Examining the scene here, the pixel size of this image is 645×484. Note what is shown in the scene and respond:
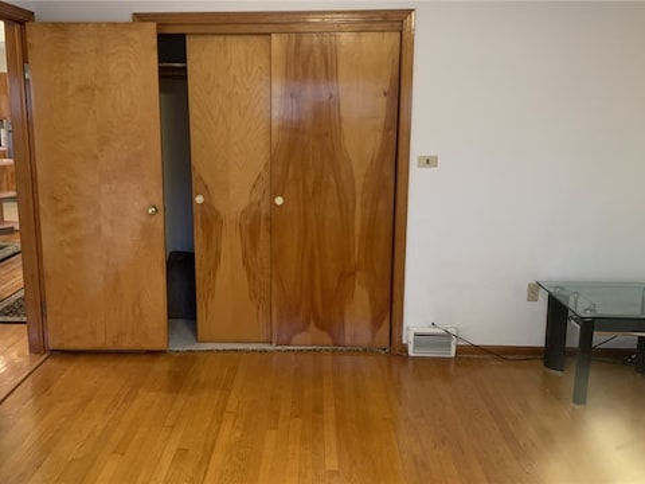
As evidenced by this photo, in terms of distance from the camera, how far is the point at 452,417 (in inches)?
110

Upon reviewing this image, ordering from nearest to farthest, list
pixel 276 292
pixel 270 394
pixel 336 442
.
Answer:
pixel 336 442 < pixel 270 394 < pixel 276 292

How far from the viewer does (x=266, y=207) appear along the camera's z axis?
3.47 m

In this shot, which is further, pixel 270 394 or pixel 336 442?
pixel 270 394

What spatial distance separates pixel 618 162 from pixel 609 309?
2.87ft

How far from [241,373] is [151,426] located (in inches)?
27.5

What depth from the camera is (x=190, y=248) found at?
423 cm

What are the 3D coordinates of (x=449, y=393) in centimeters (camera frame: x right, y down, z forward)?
(65, 78, 306)

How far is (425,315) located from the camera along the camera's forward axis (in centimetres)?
354

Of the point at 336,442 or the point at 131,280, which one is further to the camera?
the point at 131,280

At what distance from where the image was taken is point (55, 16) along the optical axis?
3.22 metres

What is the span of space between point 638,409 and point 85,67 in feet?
10.9

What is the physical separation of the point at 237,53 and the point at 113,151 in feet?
2.92

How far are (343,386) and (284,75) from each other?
174 centimetres

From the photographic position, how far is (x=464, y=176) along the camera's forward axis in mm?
3353

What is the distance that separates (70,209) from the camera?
3.26 metres

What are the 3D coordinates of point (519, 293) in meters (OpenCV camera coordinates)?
(1.15, 0.30, 3.50)

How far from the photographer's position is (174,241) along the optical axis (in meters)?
4.20

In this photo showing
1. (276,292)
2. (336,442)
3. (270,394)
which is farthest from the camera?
(276,292)

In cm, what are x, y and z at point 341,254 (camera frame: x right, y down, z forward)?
(11, 8, 349)

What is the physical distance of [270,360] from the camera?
3.40m

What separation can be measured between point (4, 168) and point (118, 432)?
6079 mm

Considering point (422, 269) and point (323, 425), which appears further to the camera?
point (422, 269)
